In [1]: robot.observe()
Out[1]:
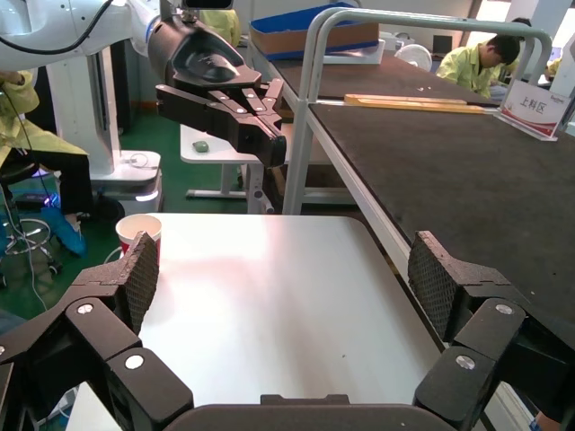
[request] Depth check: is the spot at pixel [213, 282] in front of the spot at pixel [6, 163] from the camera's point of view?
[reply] Yep
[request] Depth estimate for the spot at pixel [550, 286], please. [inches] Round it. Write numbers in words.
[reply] Nineteen inches
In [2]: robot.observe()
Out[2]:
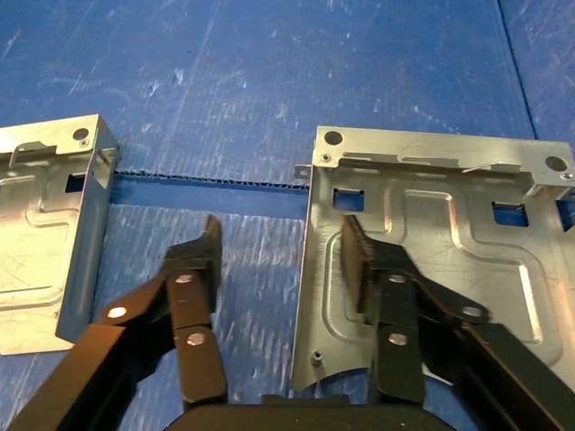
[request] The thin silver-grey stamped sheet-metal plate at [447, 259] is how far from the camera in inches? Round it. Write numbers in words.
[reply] Seven inches
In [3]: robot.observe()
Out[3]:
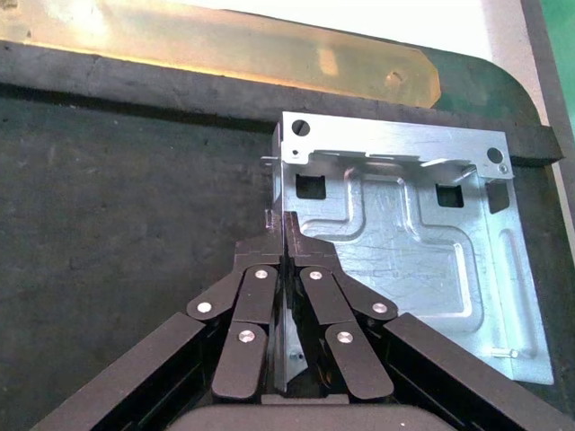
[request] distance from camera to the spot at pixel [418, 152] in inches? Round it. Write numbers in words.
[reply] Seven inches
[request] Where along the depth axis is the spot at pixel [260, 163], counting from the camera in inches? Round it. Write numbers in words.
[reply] Seven inches
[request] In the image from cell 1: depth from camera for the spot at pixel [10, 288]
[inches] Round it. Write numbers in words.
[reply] Sixty-five inches
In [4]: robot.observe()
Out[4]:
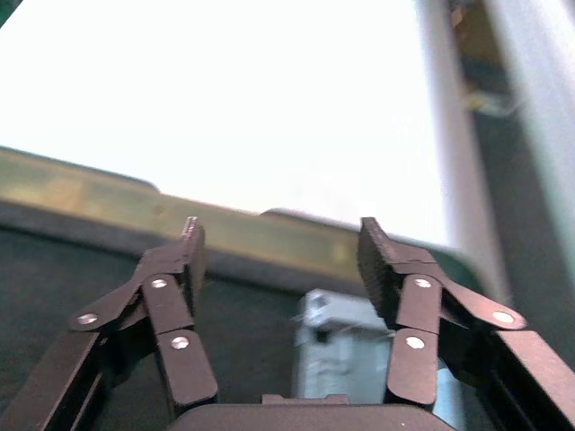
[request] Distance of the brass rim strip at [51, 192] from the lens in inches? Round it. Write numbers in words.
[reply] Eleven inches
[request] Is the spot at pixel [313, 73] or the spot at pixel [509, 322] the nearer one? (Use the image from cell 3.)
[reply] The spot at pixel [509, 322]
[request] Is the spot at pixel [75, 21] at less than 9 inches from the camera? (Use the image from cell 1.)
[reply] Nope
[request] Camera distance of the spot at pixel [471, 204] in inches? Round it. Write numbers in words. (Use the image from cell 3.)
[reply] Seven inches
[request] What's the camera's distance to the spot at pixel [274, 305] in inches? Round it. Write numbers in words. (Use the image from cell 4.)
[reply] Eleven inches
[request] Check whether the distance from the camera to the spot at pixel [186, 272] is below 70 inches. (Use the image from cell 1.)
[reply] Yep
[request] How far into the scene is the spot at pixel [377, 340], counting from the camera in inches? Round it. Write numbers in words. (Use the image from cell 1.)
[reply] Twenty-seven inches
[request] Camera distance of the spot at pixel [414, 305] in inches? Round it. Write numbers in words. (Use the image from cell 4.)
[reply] Four inches
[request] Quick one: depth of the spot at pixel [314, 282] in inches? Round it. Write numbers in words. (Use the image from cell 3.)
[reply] Four inches
